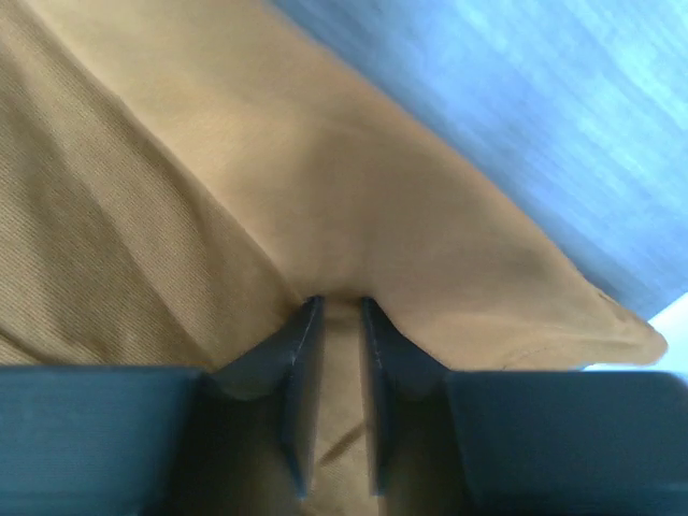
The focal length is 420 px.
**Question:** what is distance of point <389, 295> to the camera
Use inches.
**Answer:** About 6.1 inches

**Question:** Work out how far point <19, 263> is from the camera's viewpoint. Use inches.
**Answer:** About 5.1 inches

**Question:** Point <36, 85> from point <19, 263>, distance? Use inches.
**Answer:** About 2.1 inches

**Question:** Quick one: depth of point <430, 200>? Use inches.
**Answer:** About 5.7 inches

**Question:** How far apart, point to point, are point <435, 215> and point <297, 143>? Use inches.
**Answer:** About 2.1 inches

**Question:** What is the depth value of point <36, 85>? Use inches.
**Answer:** About 4.6 inches

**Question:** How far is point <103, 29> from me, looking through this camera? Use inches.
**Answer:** About 4.4 inches

